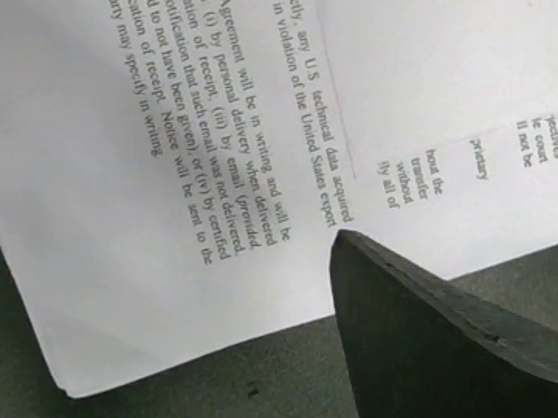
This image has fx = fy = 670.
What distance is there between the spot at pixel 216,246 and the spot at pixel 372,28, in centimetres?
6.9 centimetres
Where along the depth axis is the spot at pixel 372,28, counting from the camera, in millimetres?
175 millimetres
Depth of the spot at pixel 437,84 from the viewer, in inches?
7.2 inches
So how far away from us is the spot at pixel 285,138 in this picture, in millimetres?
176 millimetres
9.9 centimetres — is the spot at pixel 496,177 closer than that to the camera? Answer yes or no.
no
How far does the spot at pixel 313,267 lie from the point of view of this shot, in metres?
0.186 metres
